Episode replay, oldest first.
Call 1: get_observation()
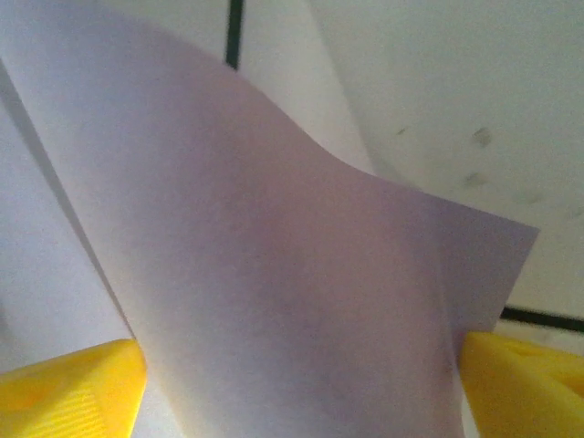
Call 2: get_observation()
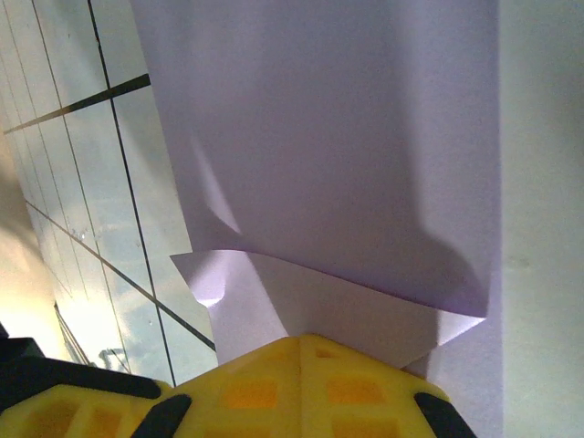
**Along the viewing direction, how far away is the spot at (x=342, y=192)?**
3 inches

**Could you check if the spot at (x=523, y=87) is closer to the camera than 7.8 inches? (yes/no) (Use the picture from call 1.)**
yes

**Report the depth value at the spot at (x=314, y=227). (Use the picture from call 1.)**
4 inches

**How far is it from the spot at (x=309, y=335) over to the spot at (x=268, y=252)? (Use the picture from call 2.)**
1 inch

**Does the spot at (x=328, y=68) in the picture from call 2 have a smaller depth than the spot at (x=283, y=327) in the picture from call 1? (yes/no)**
yes

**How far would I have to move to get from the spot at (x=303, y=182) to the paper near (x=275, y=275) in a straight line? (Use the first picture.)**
1 inch

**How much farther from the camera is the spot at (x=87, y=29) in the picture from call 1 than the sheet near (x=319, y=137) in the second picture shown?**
1 inch

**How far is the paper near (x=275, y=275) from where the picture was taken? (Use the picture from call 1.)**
4 inches

